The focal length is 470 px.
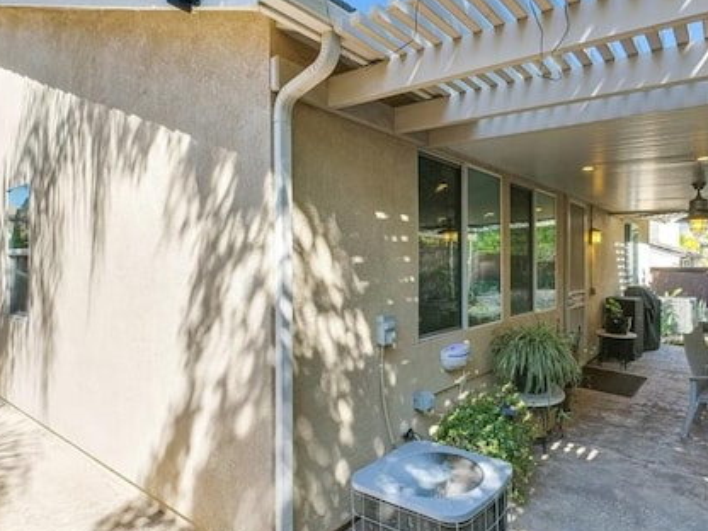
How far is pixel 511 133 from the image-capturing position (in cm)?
352

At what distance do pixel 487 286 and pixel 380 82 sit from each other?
2.66 meters

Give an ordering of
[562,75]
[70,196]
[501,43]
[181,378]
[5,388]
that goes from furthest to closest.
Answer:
[5,388] > [70,196] > [181,378] > [562,75] > [501,43]

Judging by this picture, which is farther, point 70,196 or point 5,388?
point 5,388

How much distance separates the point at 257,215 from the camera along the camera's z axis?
279 centimetres

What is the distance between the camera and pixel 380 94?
2.73 meters

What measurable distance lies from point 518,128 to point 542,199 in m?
2.85

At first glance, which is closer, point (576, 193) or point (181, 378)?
point (181, 378)

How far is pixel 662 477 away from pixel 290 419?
10.3 feet

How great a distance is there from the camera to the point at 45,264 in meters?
5.18

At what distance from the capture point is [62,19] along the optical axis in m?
4.97

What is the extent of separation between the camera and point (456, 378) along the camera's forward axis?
4.16m

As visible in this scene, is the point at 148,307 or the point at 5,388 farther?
the point at 5,388

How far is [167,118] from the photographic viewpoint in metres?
3.46

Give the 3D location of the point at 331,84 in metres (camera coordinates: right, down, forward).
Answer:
(-0.13, -1.12, 2.98)

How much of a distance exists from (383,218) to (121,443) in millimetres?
2750

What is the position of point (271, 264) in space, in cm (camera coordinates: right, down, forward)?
(-44, -1, 272)

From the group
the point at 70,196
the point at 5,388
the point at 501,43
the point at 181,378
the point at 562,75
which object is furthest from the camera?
the point at 5,388

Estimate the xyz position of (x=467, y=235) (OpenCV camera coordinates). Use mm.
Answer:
(1087, -283, 4394)

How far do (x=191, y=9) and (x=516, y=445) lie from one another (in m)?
3.48

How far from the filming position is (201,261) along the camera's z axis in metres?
3.17

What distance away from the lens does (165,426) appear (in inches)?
137

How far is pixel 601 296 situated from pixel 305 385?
7284 mm
